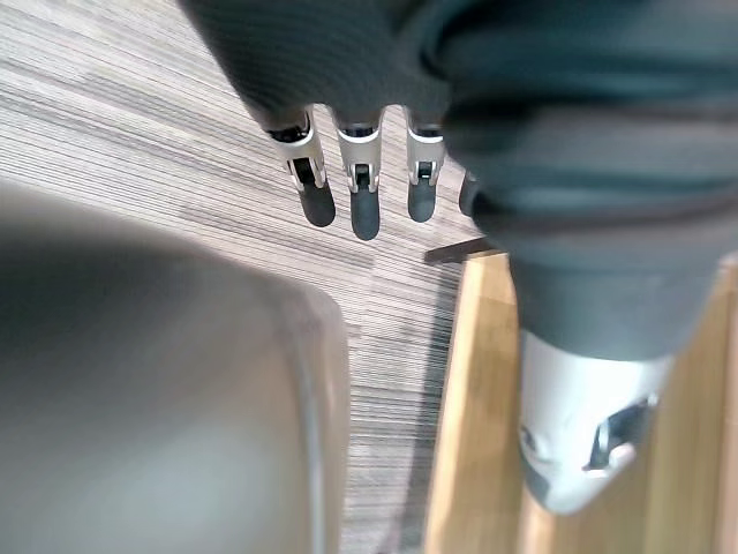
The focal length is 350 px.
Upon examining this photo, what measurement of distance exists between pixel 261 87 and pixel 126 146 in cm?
49.5

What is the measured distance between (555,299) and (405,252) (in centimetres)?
56.2

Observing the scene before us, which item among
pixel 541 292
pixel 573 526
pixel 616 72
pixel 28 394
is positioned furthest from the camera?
pixel 573 526

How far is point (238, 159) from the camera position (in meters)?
0.503

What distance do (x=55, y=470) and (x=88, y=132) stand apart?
0.495 m

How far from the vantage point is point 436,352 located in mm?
639

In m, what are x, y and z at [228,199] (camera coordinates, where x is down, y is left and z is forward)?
(-0.125, 0.213, 0.496)

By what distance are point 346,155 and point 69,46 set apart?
513 mm

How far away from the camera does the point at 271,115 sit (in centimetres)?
9.4

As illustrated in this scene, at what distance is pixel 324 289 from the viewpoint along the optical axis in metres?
0.552

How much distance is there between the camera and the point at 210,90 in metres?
0.489

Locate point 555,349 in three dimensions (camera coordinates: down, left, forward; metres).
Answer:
(0.012, -0.034, 0.068)

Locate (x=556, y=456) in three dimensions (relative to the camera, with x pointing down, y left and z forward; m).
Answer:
(0.040, -0.042, 0.083)

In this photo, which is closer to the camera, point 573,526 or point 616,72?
point 616,72

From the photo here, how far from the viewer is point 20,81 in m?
0.395

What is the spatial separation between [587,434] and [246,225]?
506 mm

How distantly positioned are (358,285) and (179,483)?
0.474 meters

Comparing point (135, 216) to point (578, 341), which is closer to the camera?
point (578, 341)

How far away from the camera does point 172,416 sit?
0.123 meters

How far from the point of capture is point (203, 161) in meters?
0.483

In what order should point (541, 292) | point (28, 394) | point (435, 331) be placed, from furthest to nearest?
point (435, 331) > point (28, 394) > point (541, 292)

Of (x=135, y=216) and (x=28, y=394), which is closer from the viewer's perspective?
(x=28, y=394)

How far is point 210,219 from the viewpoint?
1.588ft
